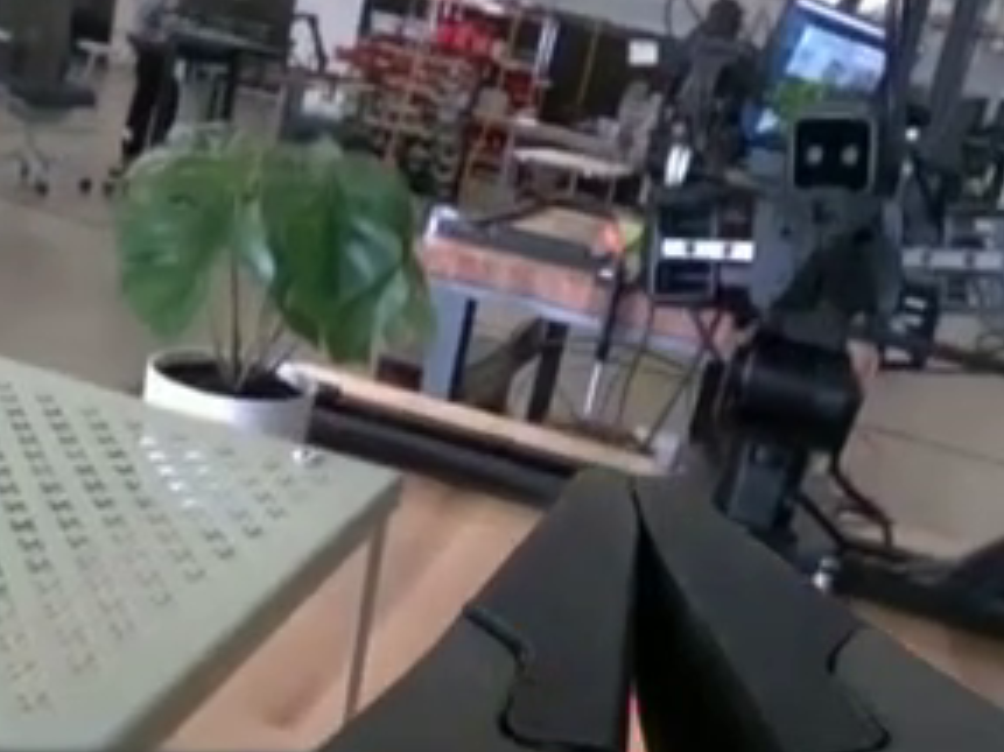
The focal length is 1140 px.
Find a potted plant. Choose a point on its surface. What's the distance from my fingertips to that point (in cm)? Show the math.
Where the fingertips would meet: at (626, 543), depth ≈ 11.0 cm
Potted plant: at (271, 225), depth ≈ 56.3 cm
Ahead = object depth - fingertip depth = 56.3 - 11.0 = 45.3 cm
Right of the fingertips ≈ -13.4 cm
Down from the fingertips ≈ -7.9 cm
Distance = √(ahead² + right² + down²) = √(45.3² + (-13.4)² + (-7.9)²) = 47.9 cm
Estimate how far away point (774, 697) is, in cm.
6.5
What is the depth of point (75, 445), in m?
0.345
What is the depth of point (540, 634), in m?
0.072
